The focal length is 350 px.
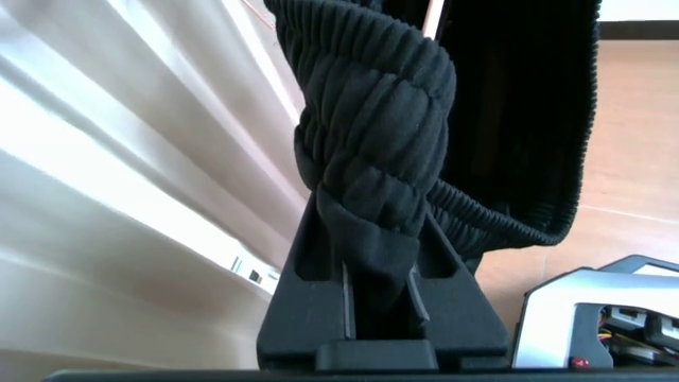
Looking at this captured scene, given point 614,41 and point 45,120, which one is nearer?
point 45,120

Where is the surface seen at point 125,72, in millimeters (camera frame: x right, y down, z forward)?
(-377, -213, 614)

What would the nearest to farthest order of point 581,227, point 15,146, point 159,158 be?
1. point 15,146
2. point 159,158
3. point 581,227

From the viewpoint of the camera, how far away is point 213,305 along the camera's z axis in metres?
0.90

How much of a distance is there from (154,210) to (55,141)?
0.712ft

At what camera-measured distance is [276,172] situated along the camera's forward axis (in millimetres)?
1059

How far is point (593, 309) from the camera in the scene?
81.5 centimetres

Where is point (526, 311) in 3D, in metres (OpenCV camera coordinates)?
(0.471, 0.297, 0.849)

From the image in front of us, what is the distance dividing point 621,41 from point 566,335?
1330 mm

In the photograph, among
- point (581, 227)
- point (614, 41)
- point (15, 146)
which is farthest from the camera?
point (614, 41)

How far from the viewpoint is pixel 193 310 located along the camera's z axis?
0.84m

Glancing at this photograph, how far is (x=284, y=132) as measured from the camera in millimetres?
1034

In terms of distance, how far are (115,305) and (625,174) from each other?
1549mm

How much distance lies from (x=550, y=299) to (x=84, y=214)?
3.361ft

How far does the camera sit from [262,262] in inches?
41.93

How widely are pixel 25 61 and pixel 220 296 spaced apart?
642 mm

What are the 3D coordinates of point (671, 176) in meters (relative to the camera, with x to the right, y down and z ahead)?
(1.115, -0.049, 1.143)

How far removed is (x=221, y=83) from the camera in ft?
2.61

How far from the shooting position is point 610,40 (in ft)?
4.76

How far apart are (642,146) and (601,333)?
0.74m

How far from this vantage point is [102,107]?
23.37 inches

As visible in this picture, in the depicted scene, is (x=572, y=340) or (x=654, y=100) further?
(x=654, y=100)

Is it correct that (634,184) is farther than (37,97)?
Yes
